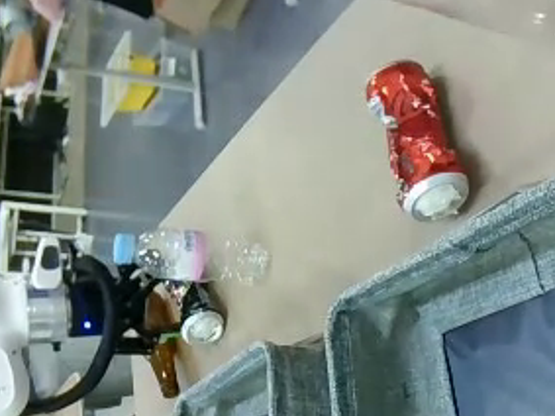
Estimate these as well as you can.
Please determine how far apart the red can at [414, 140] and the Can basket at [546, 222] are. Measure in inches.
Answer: ~6.2 inches
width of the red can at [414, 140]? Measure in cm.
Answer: ~4.8 centimeters
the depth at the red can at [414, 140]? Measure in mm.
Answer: ~521 millimeters
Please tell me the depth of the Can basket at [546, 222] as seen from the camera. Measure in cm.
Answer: ~39.3 centimeters
